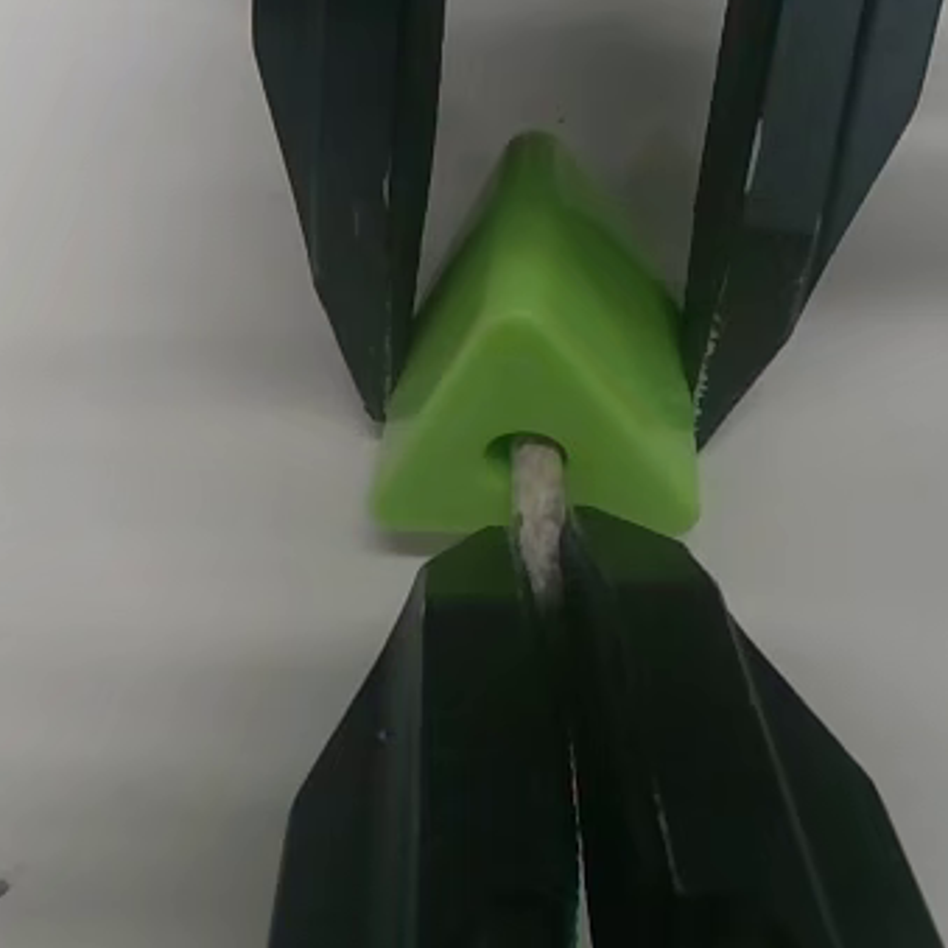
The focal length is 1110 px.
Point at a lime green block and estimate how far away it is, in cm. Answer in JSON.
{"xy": [543, 331], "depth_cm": 9.6}
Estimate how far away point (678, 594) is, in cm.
7.6
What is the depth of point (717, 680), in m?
0.068
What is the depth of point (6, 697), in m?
0.118
